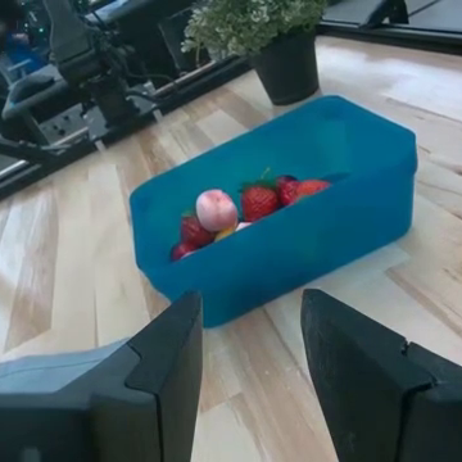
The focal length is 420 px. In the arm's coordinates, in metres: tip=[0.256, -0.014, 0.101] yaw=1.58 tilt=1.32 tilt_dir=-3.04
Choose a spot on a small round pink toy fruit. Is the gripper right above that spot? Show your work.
Small round pink toy fruit: at (216, 209)
Where the gripper would land: below the picture
Offset right in the picture ≈ -0.039 m
Offset up in the picture ≈ 0.188 m
Picture right, in the arm's axes = (cos(yaw), sin(yaw)) = (cos(1.58), sin(1.58)) = (-0.009, 1.000)
Picture up, in the arm's axes = (-sin(yaw), cos(yaw)) = (-1.000, -0.009)
Move = offset right × picture right + offset up × picture up = -0.039 × (-0.009, 1.000) + 0.188 × (-1.000, -0.009) = (-0.188, -0.041) m
Goal = tip + move = (0.256, -0.014) + (-0.188, -0.041) = (0.068, -0.055) m
Length of the move = √((-0.188)² + (-0.041)²) = 0.192 m
Lined up (within 0.02 m)? 0.192 ≥ 0.02, so no
